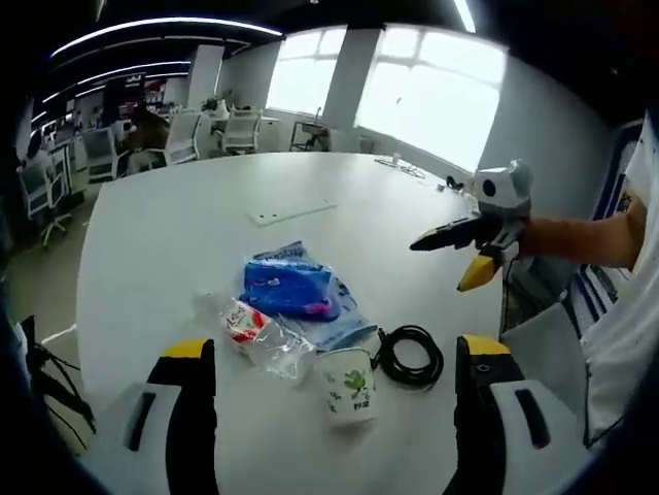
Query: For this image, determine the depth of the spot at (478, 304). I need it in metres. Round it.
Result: 0.4
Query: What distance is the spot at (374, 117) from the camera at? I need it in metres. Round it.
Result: 2.5
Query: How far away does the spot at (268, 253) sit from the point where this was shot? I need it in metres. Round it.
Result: 0.4
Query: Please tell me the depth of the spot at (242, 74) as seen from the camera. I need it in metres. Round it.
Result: 3.7
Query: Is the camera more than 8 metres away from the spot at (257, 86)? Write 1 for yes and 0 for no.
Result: 0
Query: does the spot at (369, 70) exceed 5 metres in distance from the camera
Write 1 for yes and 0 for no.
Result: 0
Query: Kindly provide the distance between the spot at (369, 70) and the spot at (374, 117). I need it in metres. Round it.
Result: 0.7
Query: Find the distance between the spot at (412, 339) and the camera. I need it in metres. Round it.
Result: 0.3
